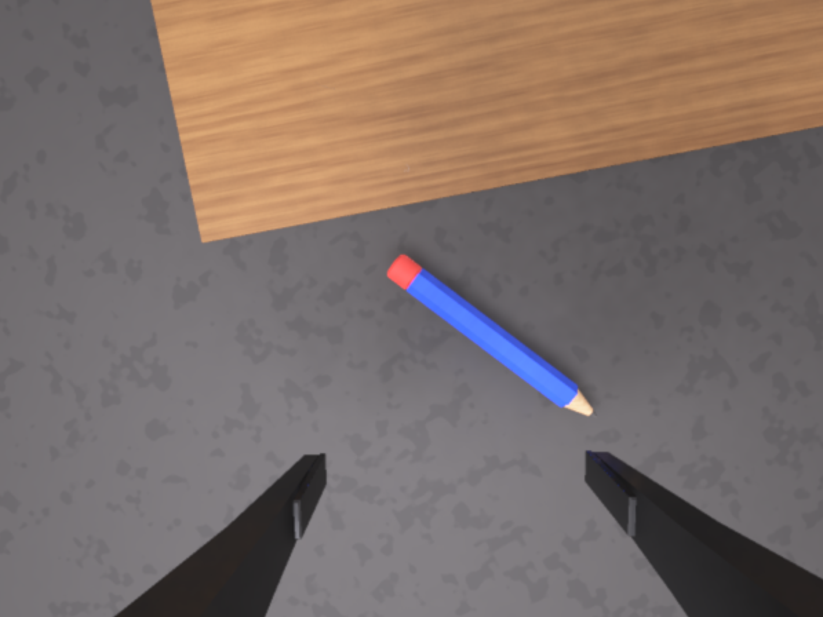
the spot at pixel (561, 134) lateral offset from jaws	Right: 4.5 centimeters.
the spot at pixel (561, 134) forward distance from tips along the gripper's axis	4.8 centimeters.
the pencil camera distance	17.3 centimeters.
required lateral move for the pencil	Right.
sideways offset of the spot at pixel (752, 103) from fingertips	Right: 11.8 centimeters.
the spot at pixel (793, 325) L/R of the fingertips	Right.
